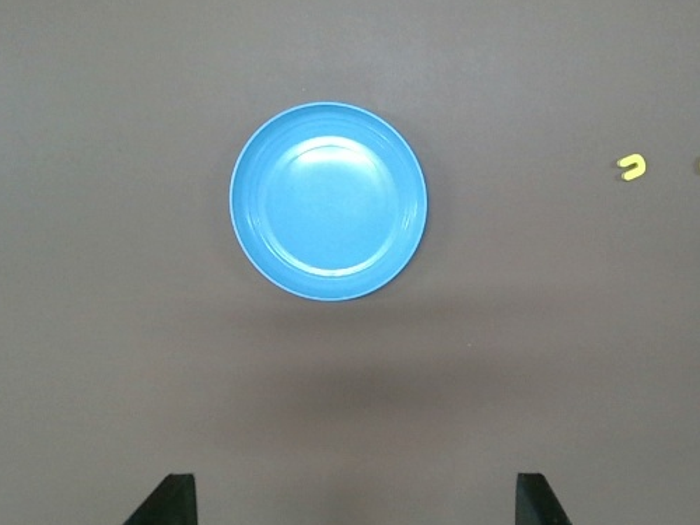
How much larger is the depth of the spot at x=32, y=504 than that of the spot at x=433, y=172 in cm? 9.5 cm
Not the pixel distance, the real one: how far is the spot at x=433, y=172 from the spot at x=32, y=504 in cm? 60.2 cm
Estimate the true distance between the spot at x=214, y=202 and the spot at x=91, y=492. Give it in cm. 37.4 cm
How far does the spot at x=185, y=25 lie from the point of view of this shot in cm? 55.6 cm
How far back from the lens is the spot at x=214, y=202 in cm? 58.2 cm
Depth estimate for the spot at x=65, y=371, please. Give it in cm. 62.5 cm
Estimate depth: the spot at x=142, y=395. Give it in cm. 62.3 cm
